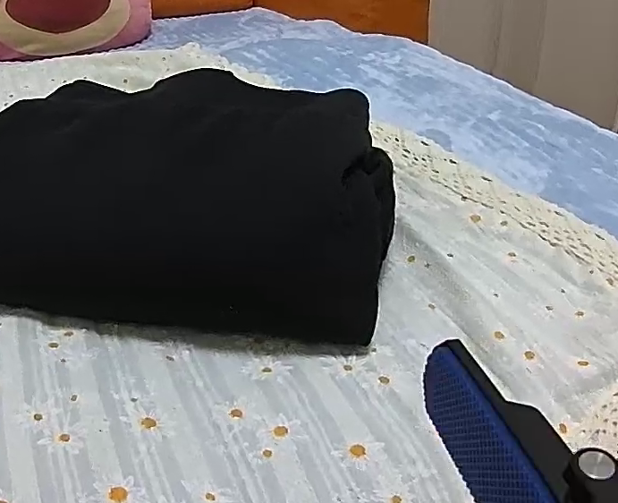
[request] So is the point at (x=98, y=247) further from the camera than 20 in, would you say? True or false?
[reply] false
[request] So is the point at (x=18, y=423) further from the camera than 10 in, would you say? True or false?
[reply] false
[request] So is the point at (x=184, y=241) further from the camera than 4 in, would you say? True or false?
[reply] true
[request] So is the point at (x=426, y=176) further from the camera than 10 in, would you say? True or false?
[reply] true
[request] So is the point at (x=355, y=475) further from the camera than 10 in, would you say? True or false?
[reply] false
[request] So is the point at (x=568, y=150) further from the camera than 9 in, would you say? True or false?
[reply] true
